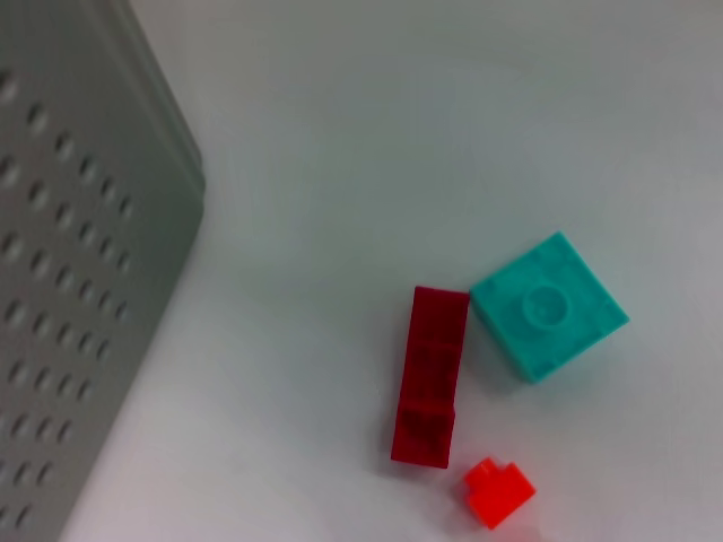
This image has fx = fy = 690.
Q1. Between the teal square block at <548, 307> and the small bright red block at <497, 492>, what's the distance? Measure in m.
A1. Approx. 0.053 metres

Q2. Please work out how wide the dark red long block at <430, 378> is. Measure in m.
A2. Approx. 0.015 metres

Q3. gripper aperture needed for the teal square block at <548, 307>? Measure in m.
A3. Approx. 0.034 metres

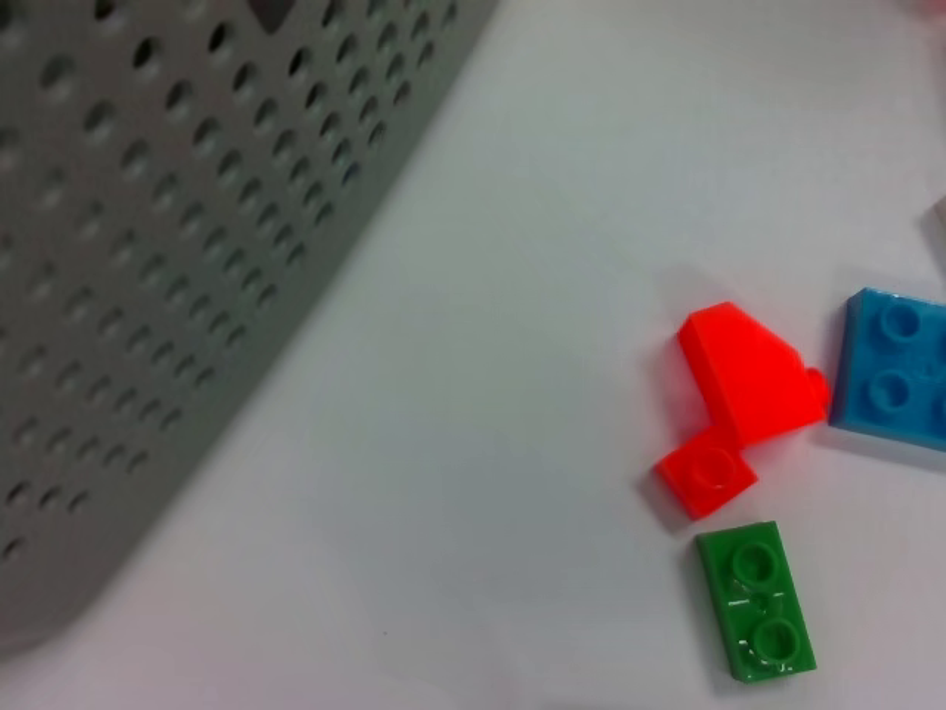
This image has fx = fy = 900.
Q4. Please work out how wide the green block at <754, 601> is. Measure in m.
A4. Approx. 0.017 metres

